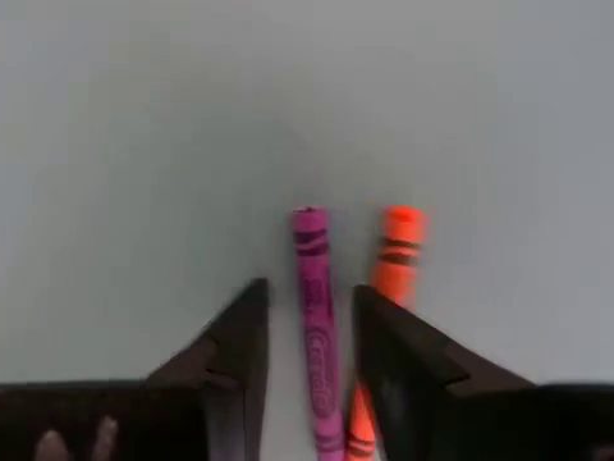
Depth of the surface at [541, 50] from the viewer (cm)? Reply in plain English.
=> The surface at [541, 50] sits 9.9 cm from the camera.
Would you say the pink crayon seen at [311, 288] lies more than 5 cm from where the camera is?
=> Yes.
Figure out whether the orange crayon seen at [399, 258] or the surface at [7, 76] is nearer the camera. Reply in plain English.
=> Looking at the surface at [7, 76] and the orange crayon seen at [399, 258], what sits nearer the lens is the surface at [7, 76].
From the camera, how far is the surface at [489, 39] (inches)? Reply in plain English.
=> The surface at [489, 39] lies at roughly 3.8 in from the camera.
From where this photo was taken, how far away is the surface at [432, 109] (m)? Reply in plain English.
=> In this image, the depth of the surface at [432, 109] is roughly 0.097 m.
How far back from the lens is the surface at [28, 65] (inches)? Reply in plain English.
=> In camera coordinates, the surface at [28, 65] has a depth of 3.1 in.
